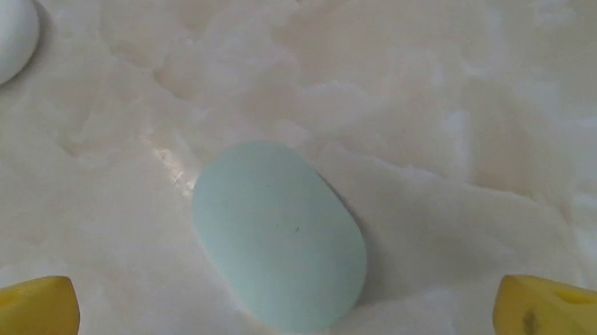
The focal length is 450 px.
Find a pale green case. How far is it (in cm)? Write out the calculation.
Location: (279, 233)
Endpoints: (221, 153), (338, 318)
Apparent span = sqrt((338 - 221)^2 + (318 - 153)^2) = 202 px
Real span: about 6.8 cm
Depth = focal length * real span / apparent span = 450 * 6.8 / 202 = 15.1 cm
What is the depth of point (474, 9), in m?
0.168
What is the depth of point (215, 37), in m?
0.180
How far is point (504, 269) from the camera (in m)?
0.140
